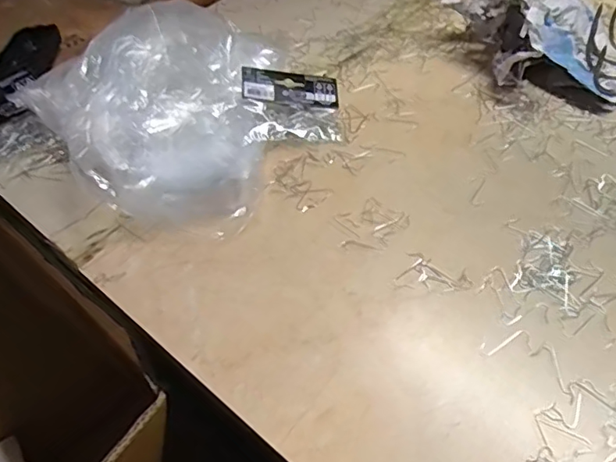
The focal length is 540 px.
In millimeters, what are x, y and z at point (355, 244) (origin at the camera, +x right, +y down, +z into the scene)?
(40, 11, 438)

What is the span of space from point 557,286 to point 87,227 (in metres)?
0.398

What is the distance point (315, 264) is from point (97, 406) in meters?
0.504

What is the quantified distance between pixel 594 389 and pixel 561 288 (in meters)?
0.076

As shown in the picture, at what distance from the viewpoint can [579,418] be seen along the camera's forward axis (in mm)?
319

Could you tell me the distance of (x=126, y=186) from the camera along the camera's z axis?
50.0 cm

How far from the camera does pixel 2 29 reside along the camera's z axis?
28.98 inches

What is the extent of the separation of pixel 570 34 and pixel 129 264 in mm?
481

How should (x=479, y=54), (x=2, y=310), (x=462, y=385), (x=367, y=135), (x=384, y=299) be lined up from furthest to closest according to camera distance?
(x=2, y=310)
(x=479, y=54)
(x=367, y=135)
(x=384, y=299)
(x=462, y=385)

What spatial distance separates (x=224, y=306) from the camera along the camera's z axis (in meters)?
0.422

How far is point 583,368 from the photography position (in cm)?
33.9

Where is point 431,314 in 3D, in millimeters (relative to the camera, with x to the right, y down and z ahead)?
(90, 61, 385)

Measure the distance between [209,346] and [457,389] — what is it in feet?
0.583

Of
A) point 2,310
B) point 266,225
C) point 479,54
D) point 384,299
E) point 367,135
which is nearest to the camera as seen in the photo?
point 384,299

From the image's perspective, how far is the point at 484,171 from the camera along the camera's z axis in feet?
1.537

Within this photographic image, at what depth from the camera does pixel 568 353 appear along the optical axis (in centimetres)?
34.7

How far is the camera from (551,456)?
30.8 centimetres

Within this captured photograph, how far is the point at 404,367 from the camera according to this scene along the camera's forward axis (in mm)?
359

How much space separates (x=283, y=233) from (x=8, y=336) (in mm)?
439

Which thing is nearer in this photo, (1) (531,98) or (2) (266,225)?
(2) (266,225)

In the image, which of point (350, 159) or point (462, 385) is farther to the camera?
point (350, 159)

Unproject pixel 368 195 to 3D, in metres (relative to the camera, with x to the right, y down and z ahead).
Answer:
(0.053, -0.031, 0.467)

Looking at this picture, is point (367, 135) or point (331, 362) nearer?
point (331, 362)
